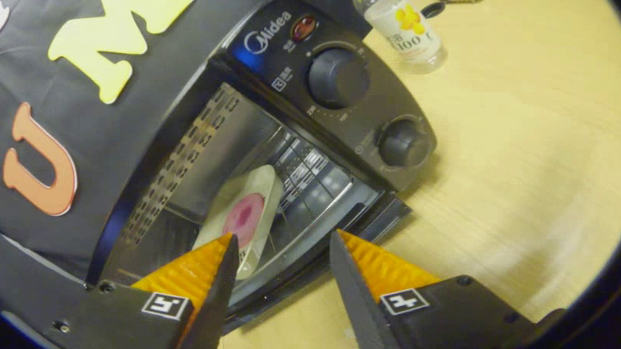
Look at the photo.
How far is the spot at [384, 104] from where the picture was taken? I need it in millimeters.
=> approximately 145 mm
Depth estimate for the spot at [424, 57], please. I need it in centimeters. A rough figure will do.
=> approximately 24 cm
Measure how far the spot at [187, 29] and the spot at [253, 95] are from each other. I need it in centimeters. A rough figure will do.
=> approximately 46 cm
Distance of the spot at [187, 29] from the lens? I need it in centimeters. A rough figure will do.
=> approximately 39 cm
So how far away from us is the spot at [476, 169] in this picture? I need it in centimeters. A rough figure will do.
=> approximately 17 cm
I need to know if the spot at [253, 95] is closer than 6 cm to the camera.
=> no
